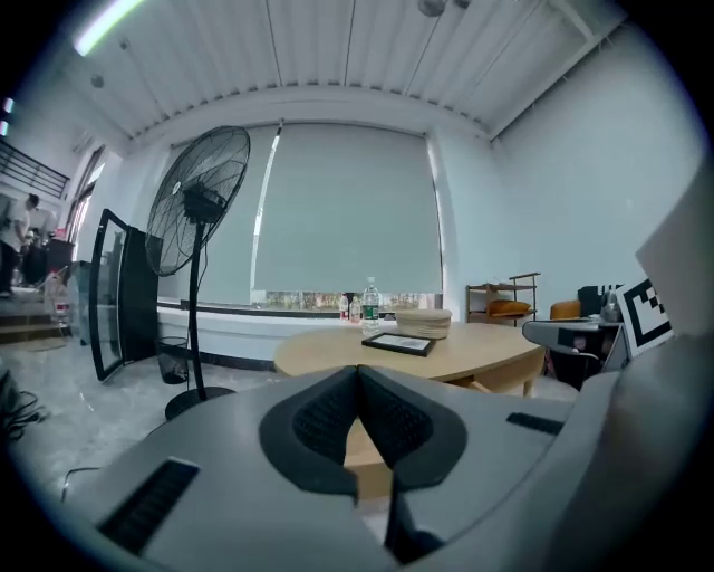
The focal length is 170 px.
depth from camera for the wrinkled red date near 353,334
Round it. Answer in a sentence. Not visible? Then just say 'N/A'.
N/A
please estimate depth for the coffee table near 479,349
Round it. Answer in a sentence. Not visible? Then just say 'N/A'.
The estimated depth of the coffee table near 479,349 from the camera is 0.4 metres.
